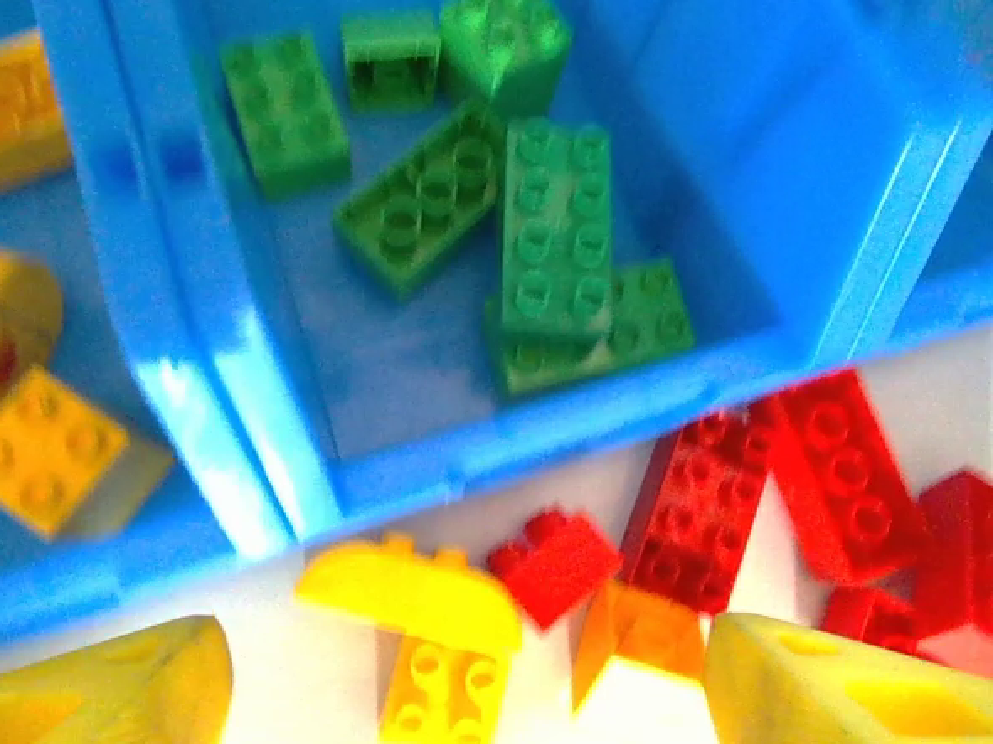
Prompt: The arm must reach the red lego seen at (561, 559), starting from the yellow lego seen at (47, 458); which direction across the image is that, left or right? Format: JSON
Response: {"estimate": "right"}

Prompt: To lose sight of the yellow lego seen at (47, 458) as quickly as possible by panning, which way should the camera go, left or right? Format: JSON
Response: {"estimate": "right"}

